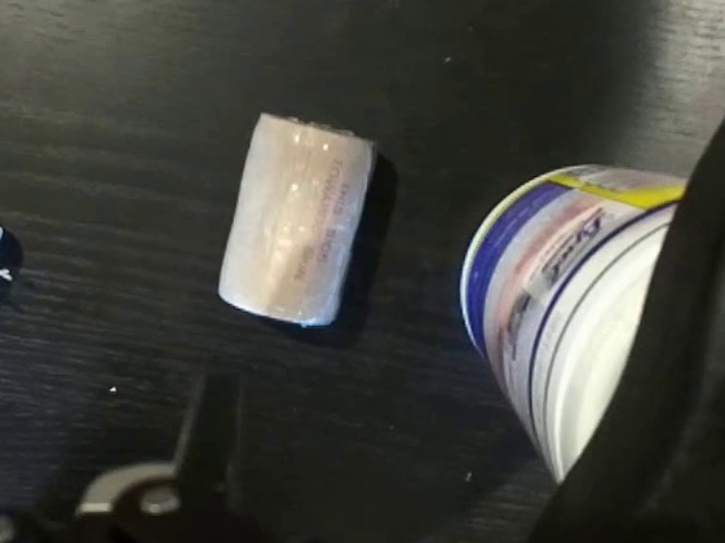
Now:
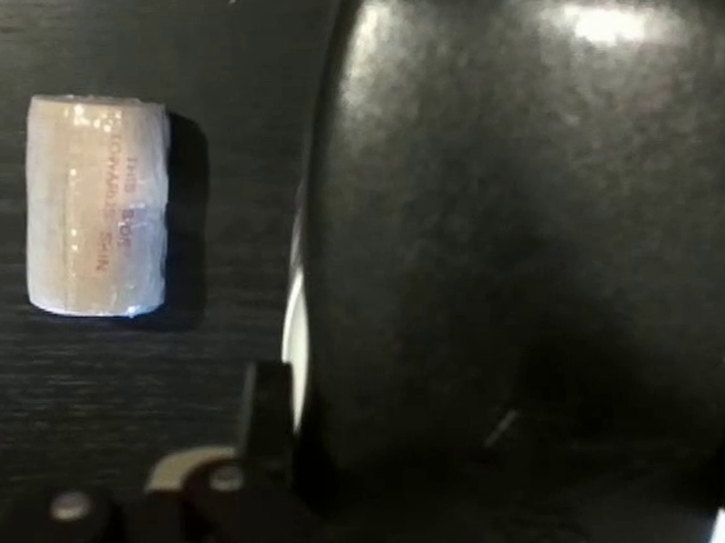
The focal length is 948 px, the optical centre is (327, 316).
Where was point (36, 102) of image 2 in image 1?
[266, 119]
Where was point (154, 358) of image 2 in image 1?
[307, 369]
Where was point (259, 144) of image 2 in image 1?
[443, 190]
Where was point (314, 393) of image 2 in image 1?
moved
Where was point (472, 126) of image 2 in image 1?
out of view
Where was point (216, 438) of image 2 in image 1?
[347, 453]
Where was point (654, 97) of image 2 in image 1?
out of view
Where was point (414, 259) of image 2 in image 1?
out of view
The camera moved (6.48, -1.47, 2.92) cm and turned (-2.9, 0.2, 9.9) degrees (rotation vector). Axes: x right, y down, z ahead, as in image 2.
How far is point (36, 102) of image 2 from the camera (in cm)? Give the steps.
Match in image 1: (266, 119)
Lens distortion: small
Without the rotation = (266, 119) rotated by (2.9, -0.2, -9.9) degrees = (224, 82)
Parallax in x = 224 - 36 = 188 px
Pixels from centre = 224 - 327 = -103 px
Depth = (focal length × move right - pixels from centre × move ahead) / parallax = (948 × 6.48 - (-103) × 2.92) / 188 = (6143.04 - (-300.76)) / 188 = 6443.8 / 188 = 34.3 cm
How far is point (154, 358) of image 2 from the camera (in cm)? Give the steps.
Match in image 1: (307, 369)
Lens distortion: small
Without the rotation = (307, 369) rotated by (2.9, -0.2, -9.9) degrees = (309, 324)
Parallax in x = 309 - 154 = 155 px
Pixels from centre = 309 - 327 = -18 px
Depth = (focal length × move right - pixels from centre × move ahead) / parallax = (948 × 6.48 - (-18) × 2.92) / 155 = (6143.04 - (-52.56)) / 155 = 6195.6 / 155 = 40.0 cm
